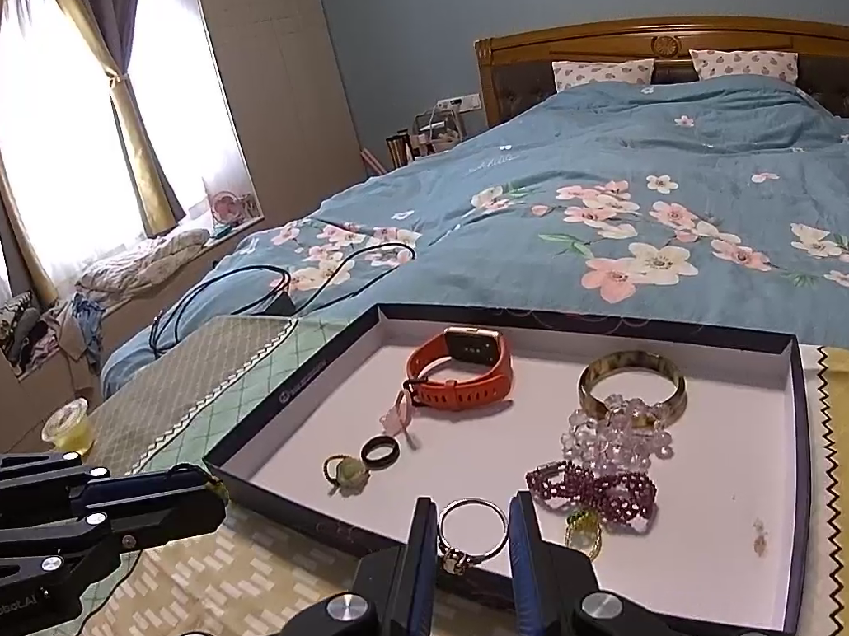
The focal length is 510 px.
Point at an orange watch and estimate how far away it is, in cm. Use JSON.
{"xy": [464, 343], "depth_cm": 33.5}
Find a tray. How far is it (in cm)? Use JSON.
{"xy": [738, 466], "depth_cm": 22.2}
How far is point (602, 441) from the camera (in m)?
0.246
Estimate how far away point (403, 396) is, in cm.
30.4
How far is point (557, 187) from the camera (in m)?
0.797
